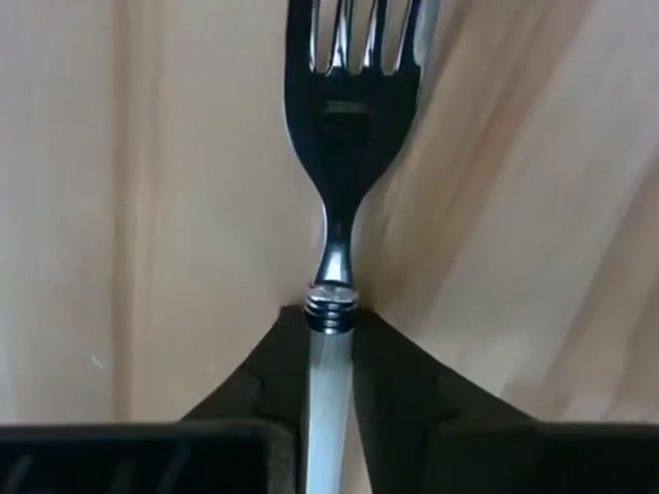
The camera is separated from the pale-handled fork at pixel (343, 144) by 0.08 metres.
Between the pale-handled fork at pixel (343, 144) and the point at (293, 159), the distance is 0.01 metres.
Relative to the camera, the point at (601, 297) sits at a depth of 0.11 metres.
